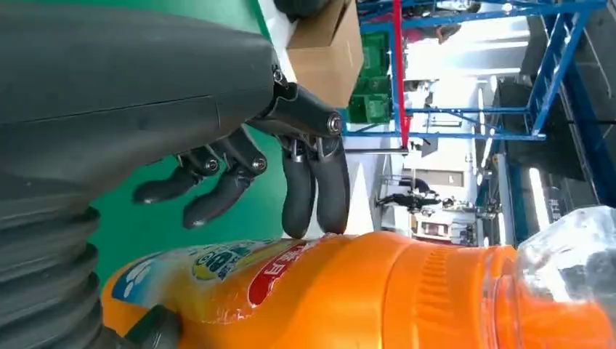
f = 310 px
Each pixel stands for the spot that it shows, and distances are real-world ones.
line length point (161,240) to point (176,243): 3.2 cm
